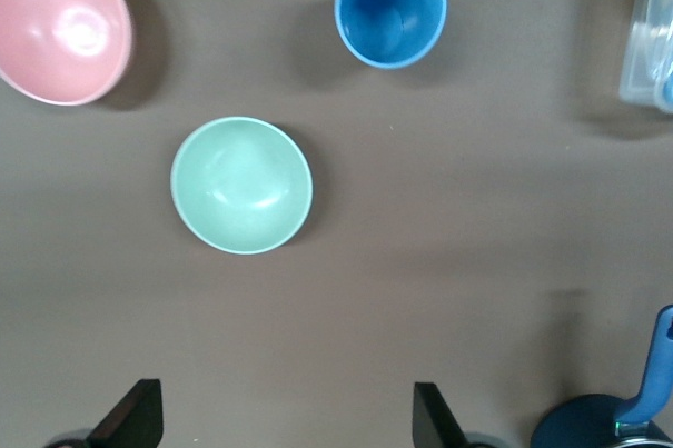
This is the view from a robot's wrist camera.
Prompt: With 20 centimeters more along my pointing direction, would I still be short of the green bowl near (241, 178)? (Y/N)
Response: Y

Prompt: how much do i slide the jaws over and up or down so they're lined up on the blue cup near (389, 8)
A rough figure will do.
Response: 8 centimeters right / 24 centimeters up

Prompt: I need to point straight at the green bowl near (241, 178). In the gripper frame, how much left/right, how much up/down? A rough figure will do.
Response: 7 centimeters left / 9 centimeters up

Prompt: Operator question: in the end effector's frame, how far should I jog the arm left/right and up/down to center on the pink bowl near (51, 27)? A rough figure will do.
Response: 24 centimeters left / 23 centimeters up

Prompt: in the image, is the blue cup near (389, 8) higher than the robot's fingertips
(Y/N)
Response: Y

